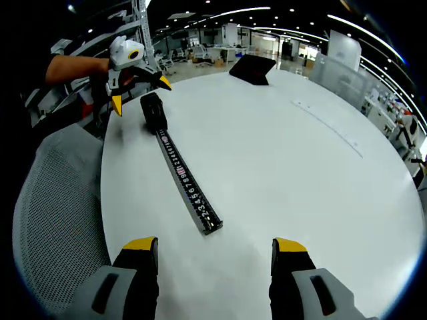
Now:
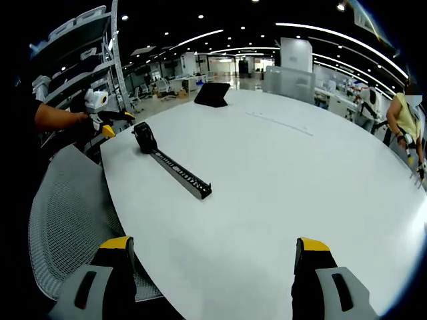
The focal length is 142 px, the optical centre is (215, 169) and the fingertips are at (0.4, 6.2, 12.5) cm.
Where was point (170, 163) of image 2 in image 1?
[172, 153]
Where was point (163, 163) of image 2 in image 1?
[167, 151]
